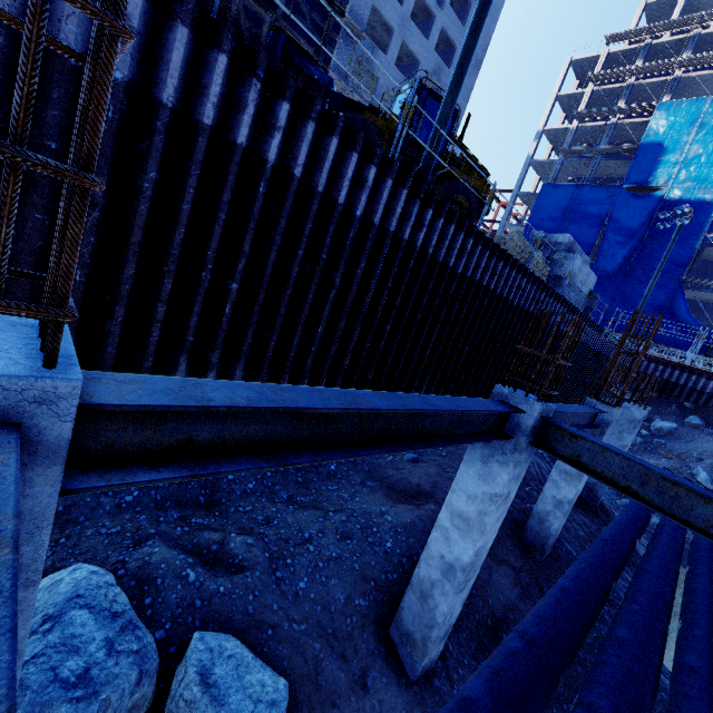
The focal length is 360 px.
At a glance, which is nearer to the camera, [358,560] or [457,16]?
[358,560]

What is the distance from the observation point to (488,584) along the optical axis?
23.8ft

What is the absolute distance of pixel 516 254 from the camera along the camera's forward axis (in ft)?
44.8

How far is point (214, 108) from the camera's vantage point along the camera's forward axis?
191 inches

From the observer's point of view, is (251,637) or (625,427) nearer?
(251,637)

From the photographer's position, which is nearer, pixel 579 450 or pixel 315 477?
pixel 579 450

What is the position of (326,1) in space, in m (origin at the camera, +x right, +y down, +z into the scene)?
(-0.51, -6.17, 6.20)

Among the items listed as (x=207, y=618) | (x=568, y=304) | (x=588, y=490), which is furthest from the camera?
(x=568, y=304)

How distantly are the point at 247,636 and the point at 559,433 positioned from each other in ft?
14.5

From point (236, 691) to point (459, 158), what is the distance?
48.6 ft

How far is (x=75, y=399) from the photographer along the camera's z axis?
114 cm

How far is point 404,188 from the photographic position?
7500mm

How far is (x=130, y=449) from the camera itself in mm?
1583

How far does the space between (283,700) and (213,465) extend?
129 inches

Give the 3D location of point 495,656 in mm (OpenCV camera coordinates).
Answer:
(1641, 3553, 4219)

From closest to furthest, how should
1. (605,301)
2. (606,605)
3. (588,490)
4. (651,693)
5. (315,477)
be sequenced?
(651,693) < (315,477) < (606,605) < (588,490) < (605,301)

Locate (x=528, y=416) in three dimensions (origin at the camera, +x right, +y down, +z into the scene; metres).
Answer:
(2.09, 0.72, 4.33)

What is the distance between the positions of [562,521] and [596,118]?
179 ft

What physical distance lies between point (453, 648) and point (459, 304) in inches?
317

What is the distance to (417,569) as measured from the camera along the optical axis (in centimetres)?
514

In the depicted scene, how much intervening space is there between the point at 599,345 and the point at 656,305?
17.4 m

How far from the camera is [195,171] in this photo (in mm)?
4961

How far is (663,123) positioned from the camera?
34344mm
